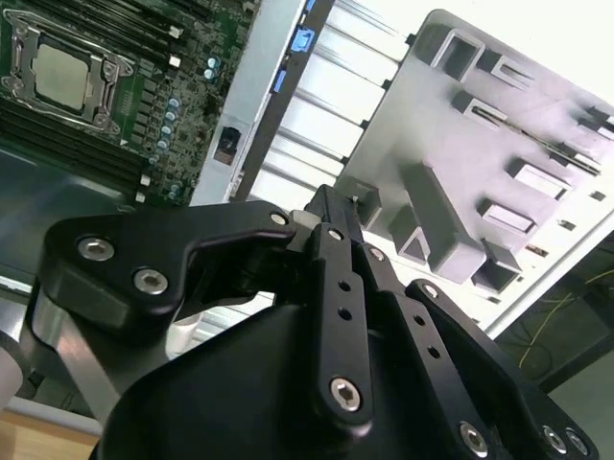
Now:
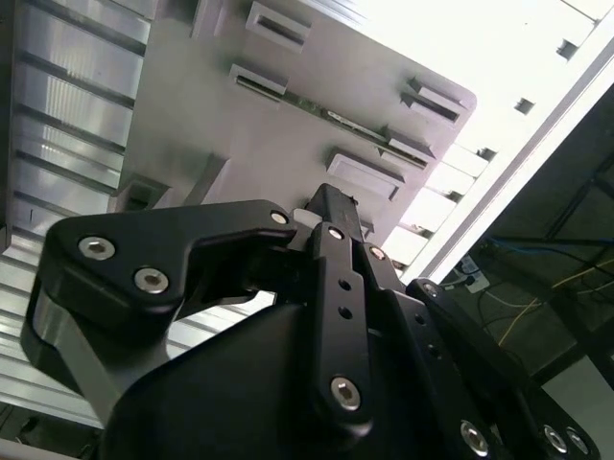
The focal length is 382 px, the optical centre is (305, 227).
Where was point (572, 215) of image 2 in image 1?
hidden
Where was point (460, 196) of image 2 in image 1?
[603, 197]
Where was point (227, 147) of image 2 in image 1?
[434, 157]
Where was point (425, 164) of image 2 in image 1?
[599, 172]
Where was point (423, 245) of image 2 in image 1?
[566, 236]
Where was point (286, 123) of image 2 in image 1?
[486, 140]
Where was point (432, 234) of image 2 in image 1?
[574, 227]
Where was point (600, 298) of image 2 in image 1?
out of view
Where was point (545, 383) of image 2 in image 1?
[574, 376]
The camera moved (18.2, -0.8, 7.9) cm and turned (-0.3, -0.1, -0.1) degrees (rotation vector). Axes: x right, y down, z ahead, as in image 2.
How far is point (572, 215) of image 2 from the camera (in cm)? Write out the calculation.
Match in image 1: hidden, so can't triangulate
Estimated depth ≈ 116.2 cm
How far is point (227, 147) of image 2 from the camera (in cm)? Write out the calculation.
Match in image 1: (434, 157)
Lens distortion: small
Corrected for the turn = (434, 157) rotated by (0.3, 0.1, 0.1) degrees = (435, 155)
Parallax in x = 435 - 227 = 208 px
Pixels from centre = 435 - 305 = 130 px
Depth = (focal length · move right - pixels from centre · move ahead) / parallax = (382 · 18.2 - 130 · 7.9) / 208 = (6952.4 - 1027) / 208 = 5925.4 / 208 = 28.5 cm
